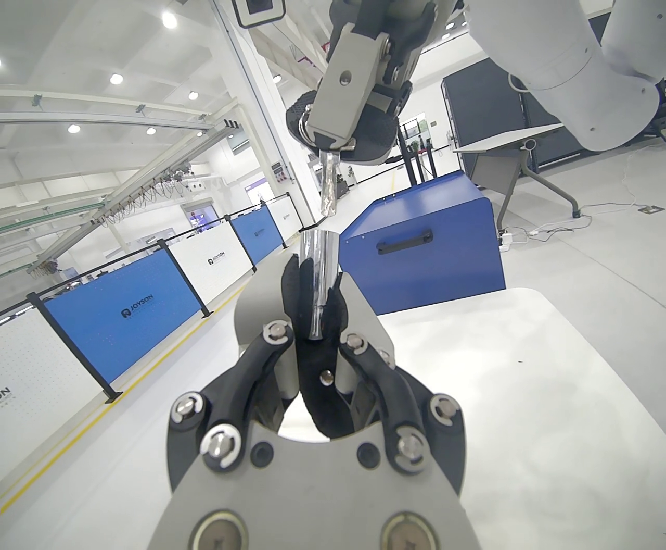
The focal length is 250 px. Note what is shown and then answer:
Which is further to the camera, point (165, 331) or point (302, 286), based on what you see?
point (165, 331)

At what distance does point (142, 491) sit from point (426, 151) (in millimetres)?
4951

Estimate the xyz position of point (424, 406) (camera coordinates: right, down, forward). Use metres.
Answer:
(0.032, 0.038, 0.074)

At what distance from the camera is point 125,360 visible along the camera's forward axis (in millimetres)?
2851

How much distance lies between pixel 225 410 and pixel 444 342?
527mm

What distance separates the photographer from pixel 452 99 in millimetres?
3258

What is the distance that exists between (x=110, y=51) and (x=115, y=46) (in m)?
0.111

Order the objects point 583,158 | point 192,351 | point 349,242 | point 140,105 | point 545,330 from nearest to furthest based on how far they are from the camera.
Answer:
point 545,330, point 349,242, point 192,351, point 583,158, point 140,105

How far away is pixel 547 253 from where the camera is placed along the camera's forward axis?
1652mm

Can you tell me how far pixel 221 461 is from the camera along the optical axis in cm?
5.6

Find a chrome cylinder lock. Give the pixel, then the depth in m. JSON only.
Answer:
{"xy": [318, 249], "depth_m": 0.121}

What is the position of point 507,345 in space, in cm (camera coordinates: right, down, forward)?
(33.6, 11.5, 43.0)

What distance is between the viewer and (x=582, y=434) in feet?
0.870

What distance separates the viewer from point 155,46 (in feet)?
11.562

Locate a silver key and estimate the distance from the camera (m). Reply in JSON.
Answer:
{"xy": [328, 182], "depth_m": 0.126}

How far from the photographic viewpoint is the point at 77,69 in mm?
3126

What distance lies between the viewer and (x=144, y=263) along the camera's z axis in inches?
123.27

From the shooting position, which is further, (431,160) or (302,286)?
(431,160)

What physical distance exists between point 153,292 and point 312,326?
371.7 centimetres
